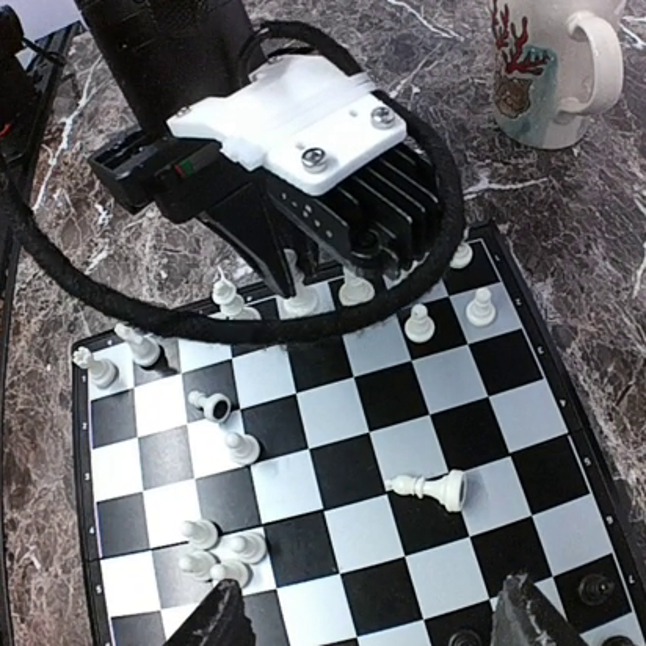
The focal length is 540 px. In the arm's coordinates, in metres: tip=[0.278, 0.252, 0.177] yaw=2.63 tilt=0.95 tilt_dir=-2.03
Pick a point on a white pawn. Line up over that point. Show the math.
White pawn: at (101, 370)
Where the gripper would land: (399, 605)
Offset right in the image ≈ -0.172 m
Offset up in the image ≈ 0.121 m
Image right, in the arm's axes = (cos(yaw), sin(yaw)) = (cos(2.63), sin(2.63)) = (-0.872, 0.490)
Image up, in the arm's axes = (-sin(yaw), cos(yaw)) = (-0.490, -0.872)
Move = offset right × image right + offset up × image up = -0.172 × (-0.872, 0.490) + 0.121 × (-0.490, -0.872) = (0.091, -0.190) m
Target = tip + move = (0.278, 0.252) + (0.091, -0.190) = (0.369, 0.062) m
Length of the move = √(0.091² + (-0.190)²) = 0.211 m
Lined up before the move (within 0.02 m)? 0.211 ≥ 0.02, so no
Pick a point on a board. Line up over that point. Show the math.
Board: at (373, 574)
Where the gripper would land: (399, 605)
Offset right in the image ≈ -0.012 m
Offset up in the image ≈ 0.015 m
Image right, in the arm's axes = (cos(yaw), sin(yaw)) = (cos(2.63), sin(2.63)) = (-0.872, 0.490)
Image up, in the arm's axes = (-sin(yaw), cos(yaw)) = (-0.490, -0.872)
Move = offset right × image right + offset up × image up = -0.012 × (-0.872, 0.490) + 0.015 × (-0.490, -0.872) = (0.003, -0.019) m
Target = tip + move = (0.278, 0.252) + (0.003, -0.019) = (0.281, 0.233) m
Length of the move = √(0.003² + (-0.019)²) = 0.019 m
Lined up before the move (within 0.02 m)? 0.019 < 0.02, so yes
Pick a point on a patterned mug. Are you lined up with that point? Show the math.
Patterned mug: at (554, 3)
Where the gripper would land: (399, 605)
Offset right in the image ≈ 0.102 m
Offset up in the image ≈ 0.289 m
Image right, in the arm's axes = (cos(yaw), sin(yaw)) = (cos(2.63), sin(2.63)) = (-0.872, 0.490)
Image up, in the arm's axes = (-sin(yaw), cos(yaw)) = (-0.490, -0.872)
Move = offset right × image right + offset up × image up = 0.102 × (-0.872, 0.490) + 0.289 × (-0.490, -0.872) = (-0.231, -0.202) m
Target = tip + move = (0.278, 0.252) + (-0.231, -0.202) = (0.047, 0.050) m
Length of the move = √((-0.231)² + (-0.202)²) = 0.307 m
Lined up (within 0.02 m)? 0.307 ≥ 0.02, so no
